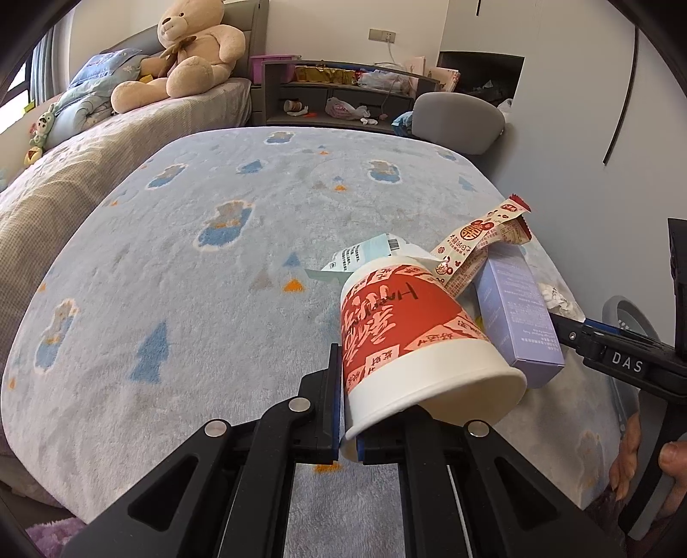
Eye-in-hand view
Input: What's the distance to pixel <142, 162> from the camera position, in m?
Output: 0.482
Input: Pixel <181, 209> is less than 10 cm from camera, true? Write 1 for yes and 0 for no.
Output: 0
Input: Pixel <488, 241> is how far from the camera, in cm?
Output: 17.9
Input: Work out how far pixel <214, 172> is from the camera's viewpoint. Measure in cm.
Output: 32.8
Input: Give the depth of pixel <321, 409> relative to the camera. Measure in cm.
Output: 7.6
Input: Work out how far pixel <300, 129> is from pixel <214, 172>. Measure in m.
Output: 0.249
